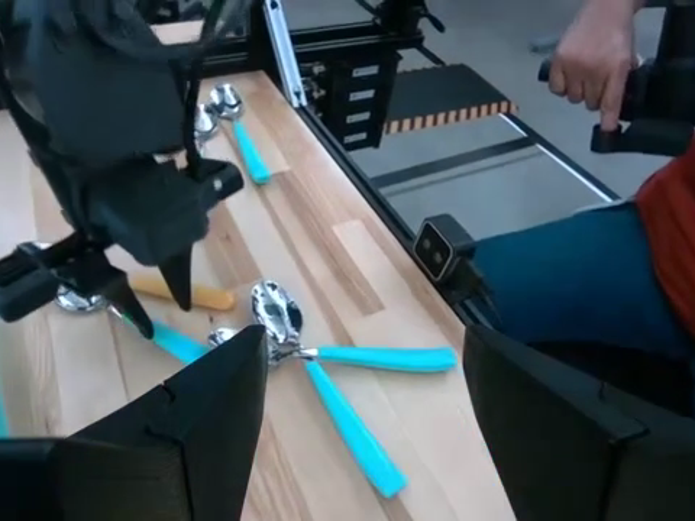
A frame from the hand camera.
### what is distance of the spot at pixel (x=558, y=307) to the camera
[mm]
Approx. 659 millimetres

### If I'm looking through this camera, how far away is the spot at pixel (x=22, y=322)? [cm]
Approx. 36.1 centimetres

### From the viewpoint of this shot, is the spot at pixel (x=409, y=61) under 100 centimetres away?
Nope

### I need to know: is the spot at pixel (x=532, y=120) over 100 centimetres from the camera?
Yep

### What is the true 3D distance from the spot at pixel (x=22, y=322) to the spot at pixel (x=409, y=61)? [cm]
Approx. 263.0 centimetres

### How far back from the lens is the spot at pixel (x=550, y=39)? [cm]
Approx. 301.7 centimetres

